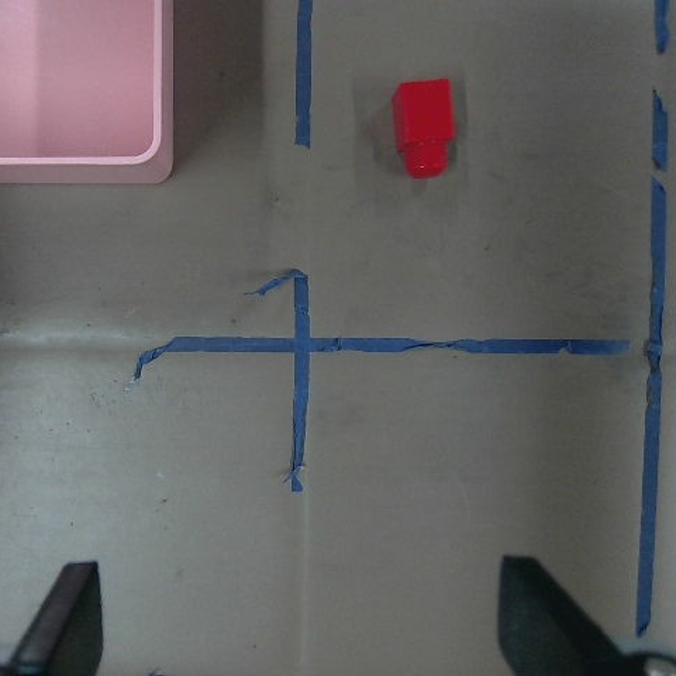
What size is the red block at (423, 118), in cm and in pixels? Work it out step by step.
True size ~ 5.9 cm
Opposite edges: (420, 80), (428, 176)
Size in pixels = sqrt((428 - 420)**2 + (176 - 80)**2) = 96 px
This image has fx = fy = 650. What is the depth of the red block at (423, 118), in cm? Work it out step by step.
Depth = focal length * true size / size in pixels = 650 * 5.9 / 96 = 39.9 cm
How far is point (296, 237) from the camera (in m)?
0.445
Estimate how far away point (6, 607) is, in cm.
46.2
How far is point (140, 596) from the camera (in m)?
0.458
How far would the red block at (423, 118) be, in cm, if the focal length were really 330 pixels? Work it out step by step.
Depth = focal length * true size / size in pixels = 330 * 5.9 / 96 = 20.3 cm
